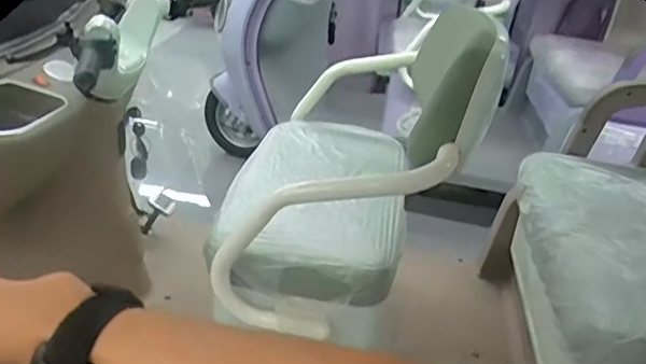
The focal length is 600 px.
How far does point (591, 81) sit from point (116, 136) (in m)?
1.359

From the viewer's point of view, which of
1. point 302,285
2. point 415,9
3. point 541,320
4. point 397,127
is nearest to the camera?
point 302,285

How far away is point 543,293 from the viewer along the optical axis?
1089mm

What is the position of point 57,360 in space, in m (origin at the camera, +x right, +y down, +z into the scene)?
(-0.125, 0.084, 0.284)

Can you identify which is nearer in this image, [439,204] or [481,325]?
[481,325]

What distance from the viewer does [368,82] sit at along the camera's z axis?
2.342 metres

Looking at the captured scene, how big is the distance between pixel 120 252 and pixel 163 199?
1.077ft

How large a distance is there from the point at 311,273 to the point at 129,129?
62.9 centimetres

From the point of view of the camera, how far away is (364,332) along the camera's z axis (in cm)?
104.6

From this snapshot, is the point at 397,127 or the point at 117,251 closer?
the point at 117,251

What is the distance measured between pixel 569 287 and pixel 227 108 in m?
1.742

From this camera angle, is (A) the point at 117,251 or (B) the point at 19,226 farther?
(A) the point at 117,251

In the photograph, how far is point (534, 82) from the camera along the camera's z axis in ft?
6.615

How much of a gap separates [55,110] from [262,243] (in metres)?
0.505

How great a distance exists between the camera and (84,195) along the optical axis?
1.266 metres

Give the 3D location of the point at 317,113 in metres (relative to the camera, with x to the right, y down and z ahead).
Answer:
(-0.025, -0.286, 2.514)

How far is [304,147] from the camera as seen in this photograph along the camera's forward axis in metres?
1.338

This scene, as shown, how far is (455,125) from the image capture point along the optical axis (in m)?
0.956

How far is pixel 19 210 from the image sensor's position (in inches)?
46.98

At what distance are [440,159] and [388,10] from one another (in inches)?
76.63

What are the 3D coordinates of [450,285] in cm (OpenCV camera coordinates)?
(34.4, 28.0, 162.1)

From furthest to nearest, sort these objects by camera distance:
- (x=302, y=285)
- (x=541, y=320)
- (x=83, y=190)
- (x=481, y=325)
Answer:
(x=481, y=325) → (x=83, y=190) → (x=541, y=320) → (x=302, y=285)

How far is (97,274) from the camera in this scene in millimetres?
1341
